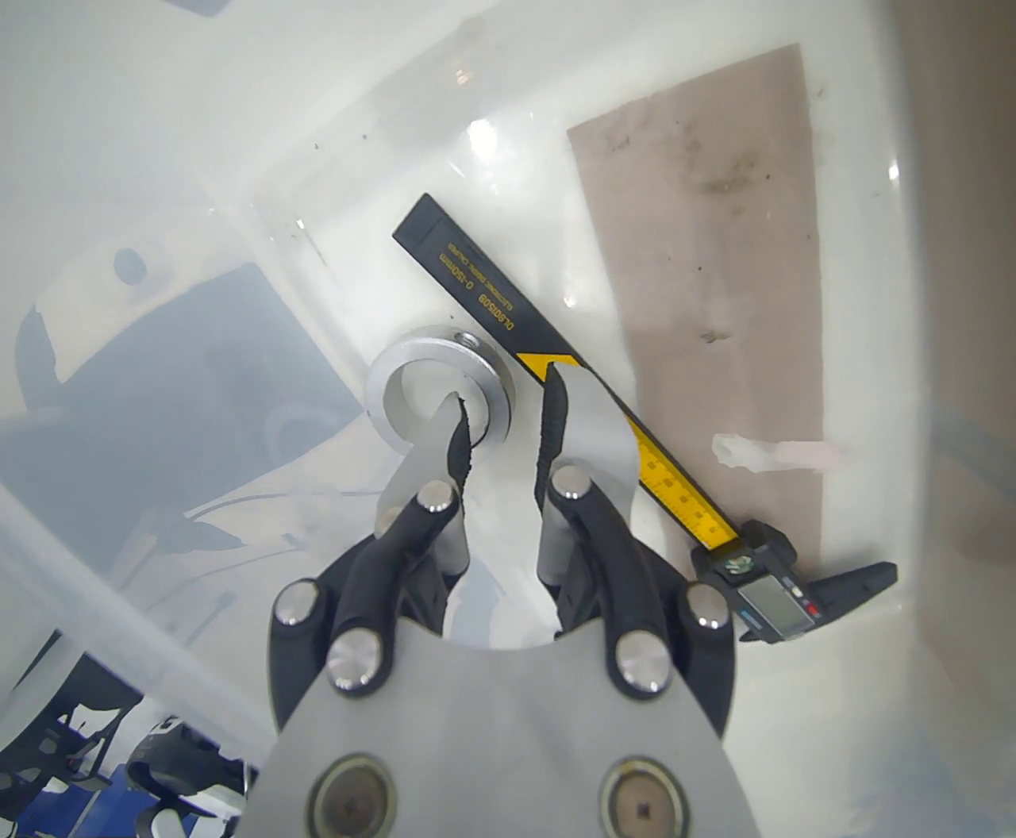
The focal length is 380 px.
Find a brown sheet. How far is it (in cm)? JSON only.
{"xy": [700, 175], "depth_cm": 9.8}
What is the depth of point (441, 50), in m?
0.092
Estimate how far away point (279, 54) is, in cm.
9.5
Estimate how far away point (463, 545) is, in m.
0.089
